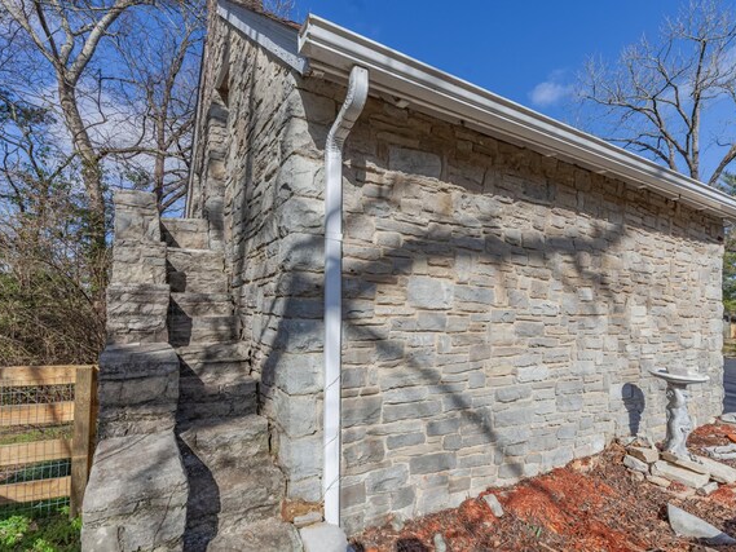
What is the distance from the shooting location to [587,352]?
3656 mm

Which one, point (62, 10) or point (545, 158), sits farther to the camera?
point (62, 10)

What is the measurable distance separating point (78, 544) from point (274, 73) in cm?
346

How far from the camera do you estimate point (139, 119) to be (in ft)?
30.7

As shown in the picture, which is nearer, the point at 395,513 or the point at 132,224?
the point at 395,513

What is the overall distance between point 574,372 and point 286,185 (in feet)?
10.3

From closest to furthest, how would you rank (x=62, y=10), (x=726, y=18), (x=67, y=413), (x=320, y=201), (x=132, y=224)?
(x=320, y=201) → (x=67, y=413) → (x=132, y=224) → (x=62, y=10) → (x=726, y=18)

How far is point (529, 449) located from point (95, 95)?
1042 cm

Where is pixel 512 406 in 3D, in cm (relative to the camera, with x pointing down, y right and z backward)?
(110, 122, -312)

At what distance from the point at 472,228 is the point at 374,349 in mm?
1244

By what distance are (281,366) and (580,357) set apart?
2.90 meters

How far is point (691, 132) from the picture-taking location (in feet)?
37.5

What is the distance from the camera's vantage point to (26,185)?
17.9 feet

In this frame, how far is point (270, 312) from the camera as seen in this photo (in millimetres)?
2559

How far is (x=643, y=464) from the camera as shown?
3.58 metres

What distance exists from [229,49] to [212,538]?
198 inches

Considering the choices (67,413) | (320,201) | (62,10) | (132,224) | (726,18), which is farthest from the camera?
(726,18)

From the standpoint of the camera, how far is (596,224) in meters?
3.78

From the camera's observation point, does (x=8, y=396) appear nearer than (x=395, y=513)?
No

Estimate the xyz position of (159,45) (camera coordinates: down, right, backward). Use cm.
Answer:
(-577, -521, -952)

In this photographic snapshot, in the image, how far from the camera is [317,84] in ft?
7.71

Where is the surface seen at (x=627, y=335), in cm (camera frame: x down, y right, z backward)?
(66, 287, -406)

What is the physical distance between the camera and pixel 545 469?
3.32 meters
